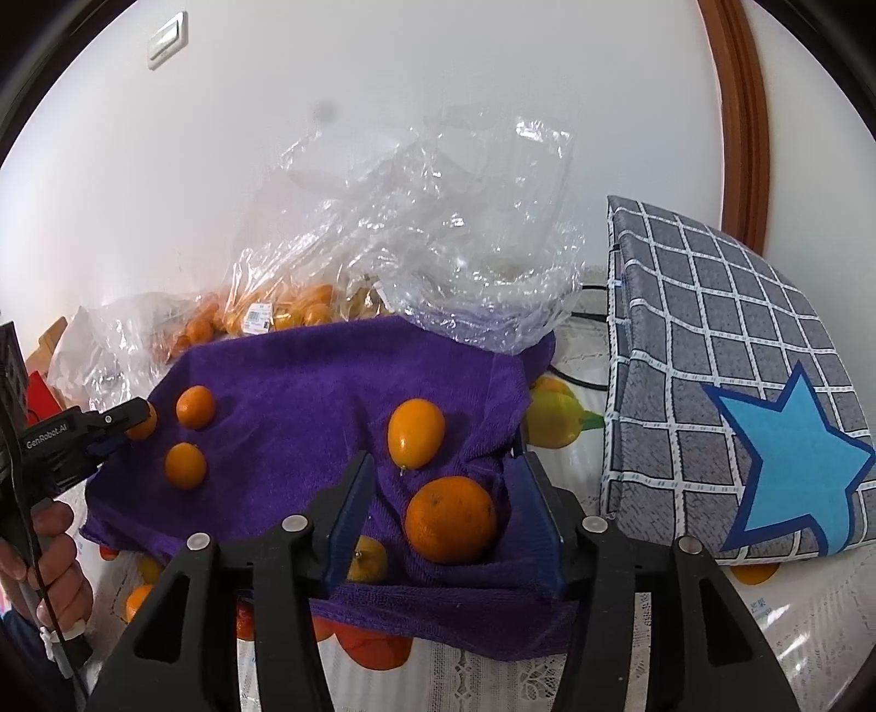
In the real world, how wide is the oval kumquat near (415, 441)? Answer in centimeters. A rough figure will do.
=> 3 cm.
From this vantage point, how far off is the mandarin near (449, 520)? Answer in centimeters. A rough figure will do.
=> 13 cm.
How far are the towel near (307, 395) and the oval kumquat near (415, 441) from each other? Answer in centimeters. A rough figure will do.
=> 12 cm.
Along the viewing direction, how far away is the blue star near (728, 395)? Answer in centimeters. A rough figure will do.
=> 16 cm.
